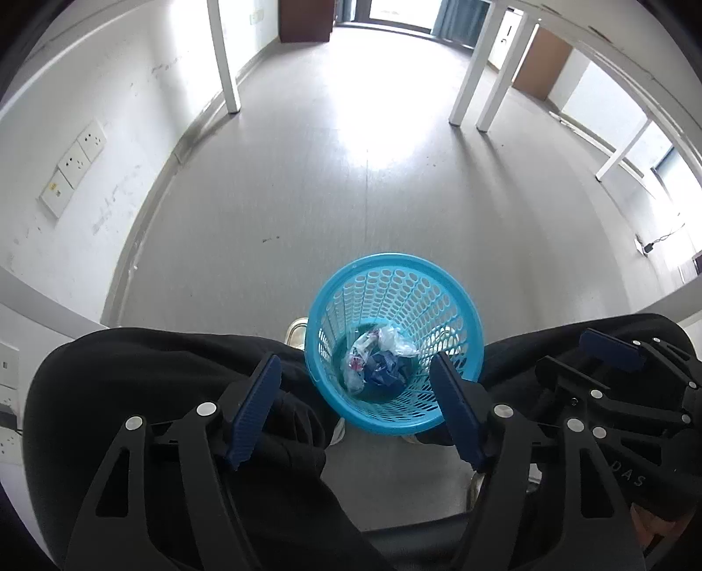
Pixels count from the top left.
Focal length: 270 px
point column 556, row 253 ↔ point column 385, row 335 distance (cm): 76
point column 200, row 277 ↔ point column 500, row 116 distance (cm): 168
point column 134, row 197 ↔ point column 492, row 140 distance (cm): 147
